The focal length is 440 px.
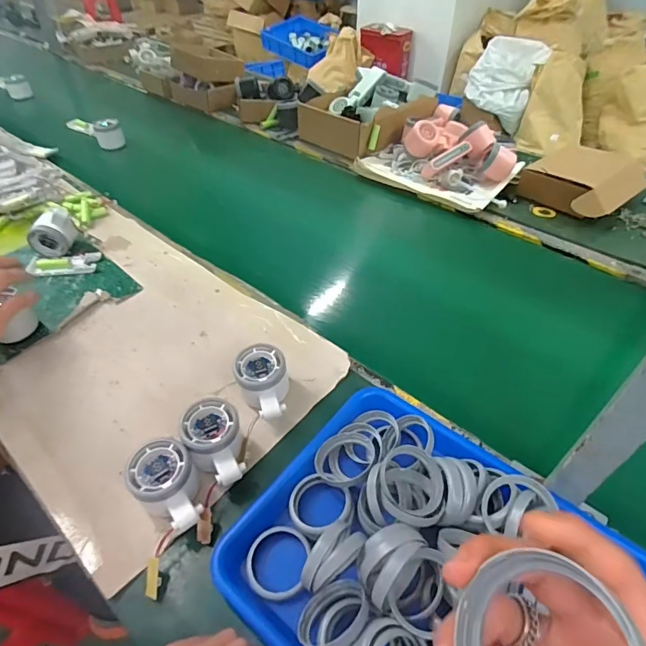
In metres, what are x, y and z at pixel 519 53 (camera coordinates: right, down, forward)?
(0.988, -1.358, 2.198)

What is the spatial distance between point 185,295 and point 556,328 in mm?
542

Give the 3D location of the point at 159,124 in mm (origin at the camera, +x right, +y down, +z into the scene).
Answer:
(-423, -511, 1123)

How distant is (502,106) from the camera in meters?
2.11

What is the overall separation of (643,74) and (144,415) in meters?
2.57

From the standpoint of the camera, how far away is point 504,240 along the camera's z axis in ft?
2.40

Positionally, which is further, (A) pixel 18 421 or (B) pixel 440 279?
(B) pixel 440 279

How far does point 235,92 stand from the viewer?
107.5cm

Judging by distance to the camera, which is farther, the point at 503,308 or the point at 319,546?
the point at 503,308

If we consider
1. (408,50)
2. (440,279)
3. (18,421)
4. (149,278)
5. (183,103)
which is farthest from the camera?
(408,50)

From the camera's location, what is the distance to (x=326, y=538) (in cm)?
34.5

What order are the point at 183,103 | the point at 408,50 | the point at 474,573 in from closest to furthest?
the point at 474,573
the point at 183,103
the point at 408,50

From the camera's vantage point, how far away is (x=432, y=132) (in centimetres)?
84.7

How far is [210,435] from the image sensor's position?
1.371 feet

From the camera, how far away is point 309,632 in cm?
33.7

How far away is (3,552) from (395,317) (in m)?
0.63

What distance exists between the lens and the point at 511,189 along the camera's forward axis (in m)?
0.81

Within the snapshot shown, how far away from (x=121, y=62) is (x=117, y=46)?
0.05 meters

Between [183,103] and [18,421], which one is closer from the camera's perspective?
[18,421]

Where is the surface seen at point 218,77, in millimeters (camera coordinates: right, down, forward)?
(-276, -646, 1145)

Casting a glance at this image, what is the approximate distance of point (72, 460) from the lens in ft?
1.49

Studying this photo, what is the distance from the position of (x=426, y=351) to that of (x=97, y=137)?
870 millimetres

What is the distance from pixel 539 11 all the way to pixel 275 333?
2.47 m
